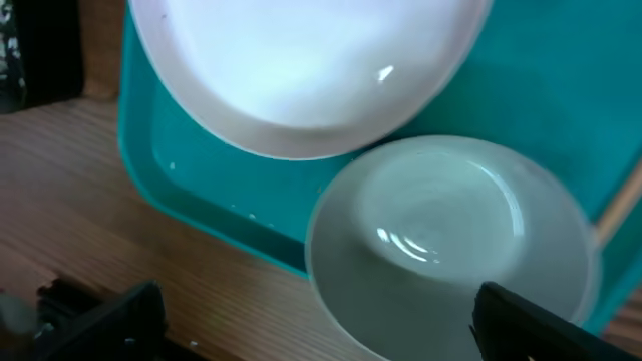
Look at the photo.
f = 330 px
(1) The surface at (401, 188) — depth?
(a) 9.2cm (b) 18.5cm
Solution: b
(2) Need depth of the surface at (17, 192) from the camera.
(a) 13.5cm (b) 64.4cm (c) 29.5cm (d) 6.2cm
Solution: c
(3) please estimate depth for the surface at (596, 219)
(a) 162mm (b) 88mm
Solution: a
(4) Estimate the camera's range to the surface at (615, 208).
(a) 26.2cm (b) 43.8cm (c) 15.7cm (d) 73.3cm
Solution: c
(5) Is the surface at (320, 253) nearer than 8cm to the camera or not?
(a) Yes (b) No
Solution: b
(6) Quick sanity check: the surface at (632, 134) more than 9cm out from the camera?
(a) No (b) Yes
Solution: b
